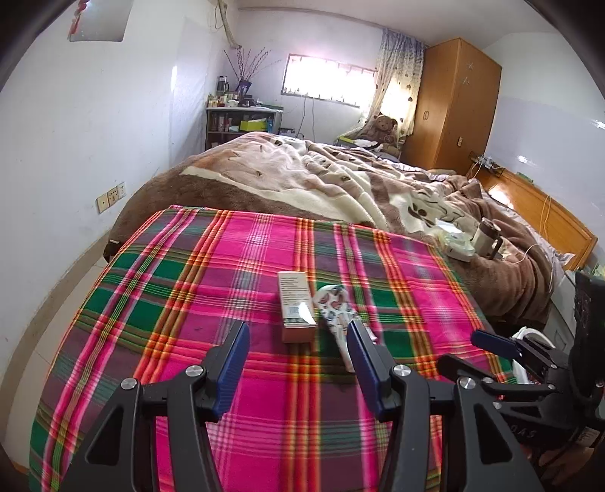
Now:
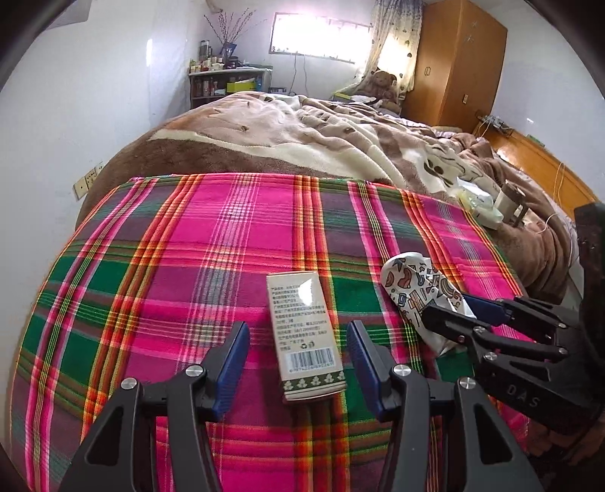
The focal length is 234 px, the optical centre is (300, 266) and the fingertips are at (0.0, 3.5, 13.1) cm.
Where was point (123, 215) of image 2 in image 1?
[175, 233]
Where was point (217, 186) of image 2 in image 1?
[243, 221]
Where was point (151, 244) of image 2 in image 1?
[201, 253]
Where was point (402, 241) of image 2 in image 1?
[367, 264]
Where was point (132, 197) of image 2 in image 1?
[178, 220]
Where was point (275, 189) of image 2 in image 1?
[283, 226]
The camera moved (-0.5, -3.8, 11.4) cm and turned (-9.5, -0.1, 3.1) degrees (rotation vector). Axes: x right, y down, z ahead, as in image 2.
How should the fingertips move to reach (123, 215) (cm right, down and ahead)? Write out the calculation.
In image 1: (175, 233)
Lens distortion: too large to triangulate
Estimated depth ~ 19.5 cm
Right of the camera ~ -19.1 cm
Down from the camera ~ -5.5 cm
Offset = (right, down, depth) - fingertips = (-19.1, -5.5, 19.5) - (0.0, 3.5, 13.1) = (-19.1, -9.0, 6.4) cm
Between the fingers? no
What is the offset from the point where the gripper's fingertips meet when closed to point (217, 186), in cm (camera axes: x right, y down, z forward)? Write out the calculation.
In image 1: (243, 221)
Lens distortion: too large to triangulate
Estimated depth ~ 24.2 cm
Right of the camera ~ -9.3 cm
Down from the camera ~ -9.1 cm
Offset = (right, down, depth) - fingertips = (-9.3, -9.1, 24.2) - (0.0, 3.5, 13.1) = (-9.3, -12.6, 11.1) cm
Between the fingers? no
